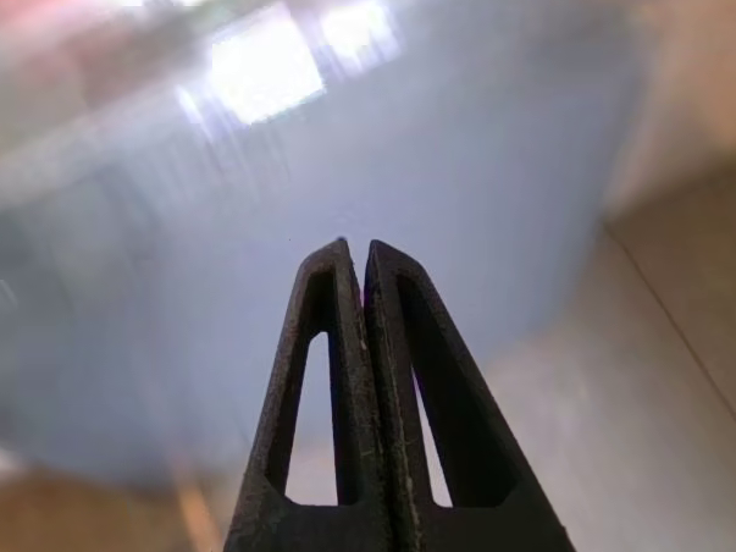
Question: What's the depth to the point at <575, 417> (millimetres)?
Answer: about 1118 mm

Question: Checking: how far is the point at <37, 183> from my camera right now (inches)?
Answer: about 15.8 in

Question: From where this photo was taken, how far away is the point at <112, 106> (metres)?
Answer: about 0.383 m

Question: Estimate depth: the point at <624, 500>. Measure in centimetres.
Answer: about 107.4 cm

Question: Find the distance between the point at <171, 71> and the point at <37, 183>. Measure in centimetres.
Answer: about 9.5 cm

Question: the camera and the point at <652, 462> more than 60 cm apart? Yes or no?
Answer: yes

